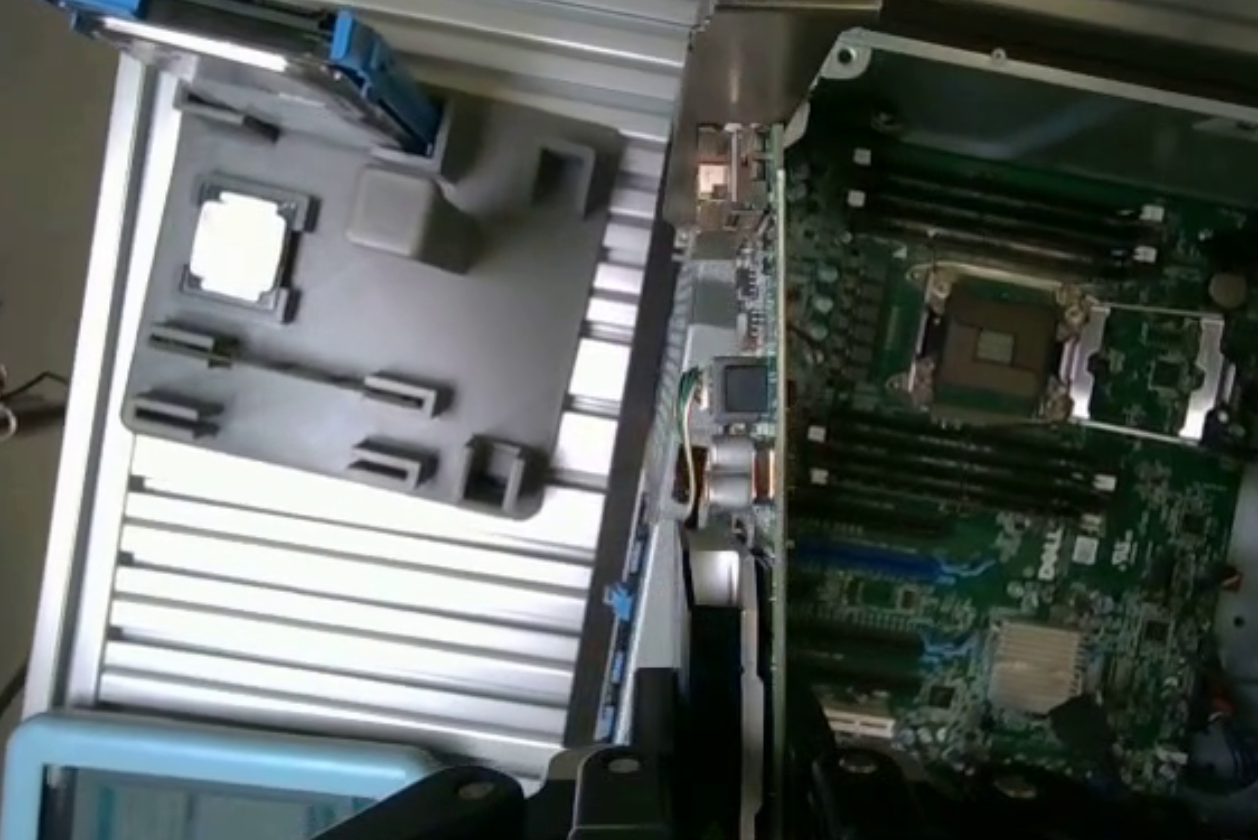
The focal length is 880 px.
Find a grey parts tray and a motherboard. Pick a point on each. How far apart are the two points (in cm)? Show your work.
Grey parts tray: pixel (365, 314), depth ≈ 44.8 cm
Motherboard: pixel (1026, 352), depth ≈ 44.2 cm
Gap in the image plane ≈ 33.4 cm
Depth gap = 44.8 - 44.2 = 0.6 cm
Straight-line distance = √(gap in the image plane² + depth gap²) = √(33.4² + 0.6²) = 33.4 cm
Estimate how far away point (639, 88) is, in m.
0.454
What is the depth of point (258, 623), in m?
0.462
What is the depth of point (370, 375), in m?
0.431
